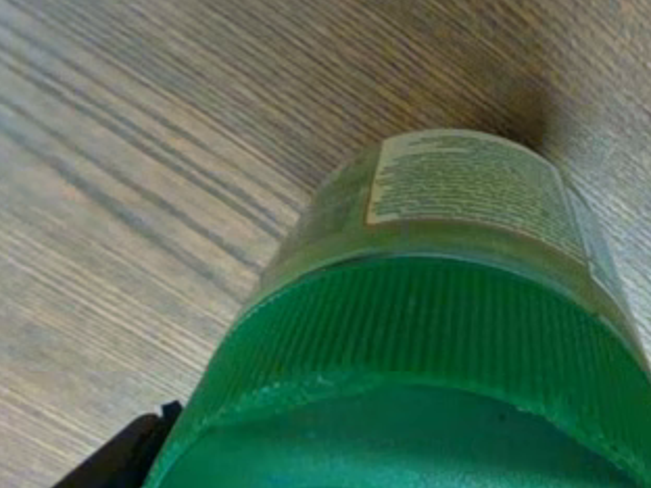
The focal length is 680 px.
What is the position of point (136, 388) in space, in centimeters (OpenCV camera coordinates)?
(-5.3, 4.1, 20.4)

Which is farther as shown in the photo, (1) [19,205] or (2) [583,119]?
(1) [19,205]

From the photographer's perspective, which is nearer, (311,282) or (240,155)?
(311,282)

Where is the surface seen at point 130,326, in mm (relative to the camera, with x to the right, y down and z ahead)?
(-52, 22, 194)

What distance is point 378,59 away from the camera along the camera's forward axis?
0.154 metres

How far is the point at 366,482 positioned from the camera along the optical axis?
0.220 feet

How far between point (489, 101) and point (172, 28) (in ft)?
0.245

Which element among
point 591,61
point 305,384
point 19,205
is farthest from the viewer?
point 19,205

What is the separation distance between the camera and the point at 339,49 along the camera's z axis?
15.4cm

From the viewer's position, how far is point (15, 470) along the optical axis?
0.223 m

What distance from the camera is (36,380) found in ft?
0.675

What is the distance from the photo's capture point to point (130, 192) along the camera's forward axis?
176 mm

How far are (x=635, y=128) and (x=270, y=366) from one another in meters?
0.124

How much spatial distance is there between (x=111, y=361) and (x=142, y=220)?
0.153ft

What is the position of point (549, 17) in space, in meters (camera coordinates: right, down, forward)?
(0.051, -0.051, 0.146)

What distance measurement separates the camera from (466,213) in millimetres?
88

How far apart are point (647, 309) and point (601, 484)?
0.129 m

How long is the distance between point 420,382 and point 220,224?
122mm

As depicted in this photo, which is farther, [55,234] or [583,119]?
[55,234]

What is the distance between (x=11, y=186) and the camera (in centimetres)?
17.9

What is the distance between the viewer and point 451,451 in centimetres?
6.4

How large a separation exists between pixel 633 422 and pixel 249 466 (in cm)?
3.9

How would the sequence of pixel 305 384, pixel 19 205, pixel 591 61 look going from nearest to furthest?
pixel 305 384 < pixel 591 61 < pixel 19 205
